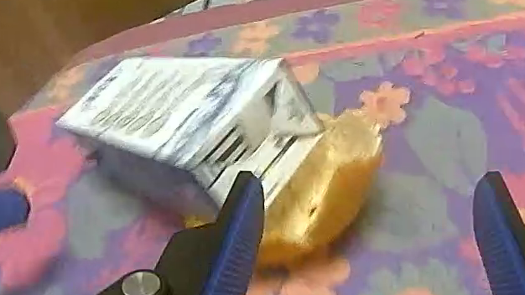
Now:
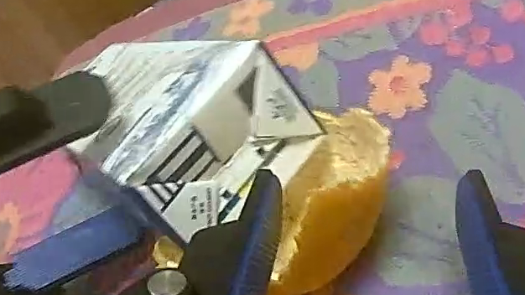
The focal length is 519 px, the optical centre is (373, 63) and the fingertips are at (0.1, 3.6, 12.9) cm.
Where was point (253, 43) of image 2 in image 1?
[276, 62]
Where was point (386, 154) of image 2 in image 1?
[375, 147]
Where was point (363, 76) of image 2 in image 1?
[355, 94]
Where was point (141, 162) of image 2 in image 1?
[197, 148]
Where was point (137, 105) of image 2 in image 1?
[181, 106]
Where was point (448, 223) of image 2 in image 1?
[418, 209]
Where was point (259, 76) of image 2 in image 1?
[280, 87]
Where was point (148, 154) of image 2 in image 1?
[203, 142]
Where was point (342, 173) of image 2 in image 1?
[338, 162]
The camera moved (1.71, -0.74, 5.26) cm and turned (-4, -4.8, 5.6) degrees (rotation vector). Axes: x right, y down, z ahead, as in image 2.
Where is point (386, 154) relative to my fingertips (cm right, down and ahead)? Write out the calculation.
Same point in image 1: (375, 147)
Lens distortion: small
Without the rotation = (375, 147) rotated by (4, 4.8, -5.6) degrees = (425, 108)
Disparity in y = 108 - 154 = -46 px
Pixels from centre = 108 - 63 = 45 px
Depth = (focal length · move down - pixels from centre · move ahead) / disparity = (519 · (-0.74) - 45 · 5.26) / (-46) = (-384.06 - 236.7) / (-46) = -620.76 / (-46) = 13.5 cm
Right of the camera = (x - centre x) · depth / focal length = (386 - 373) · 13.5 / 519 = 0.3 cm
Down from the camera = (y - centre y) · depth / focal length = (154 - 63) · 13.5 / 519 = 2.4 cm
Offset = (right, down, depth) - fingertips = (0.3, 2.4, 13.5) - (0.1, 3.6, 12.9) = (0.2, -1.2, 0.6) cm
If I closed now, would that point be between the fingertips? maybe
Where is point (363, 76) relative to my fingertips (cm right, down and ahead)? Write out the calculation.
Same point in image 1: (355, 94)
Lens distortion: small
Without the rotation = (355, 94) rotated by (4, 4.8, -5.6) degrees = (400, 57)
Disparity in x = 400 - 363 = 37 px
Pixels from centre = 400 - 373 = 27 px
Depth = (focal length · move right - pixels from centre · move ahead) / disparity = (519 · 1.71 - 27 · 5.26) / 37 = (887.49 - 142.02) / 37 = 745.47 / 37 = 20.1 cm
Right of the camera = (x - centre x) · depth / focal length = (363 - 373) · 20.1 / 519 = -0.4 cm
Down from the camera = (y - centre y) · depth / focal length = (76 - 63) · 20.1 / 519 = 0.5 cm
Offset = (right, down, depth) - fingertips = (-0.4, 0.5, 20.1) - (0.1, 3.6, 12.9) = (-0.5, -3.1, 7.2) cm
If I closed now, would that point be between the fingertips? no
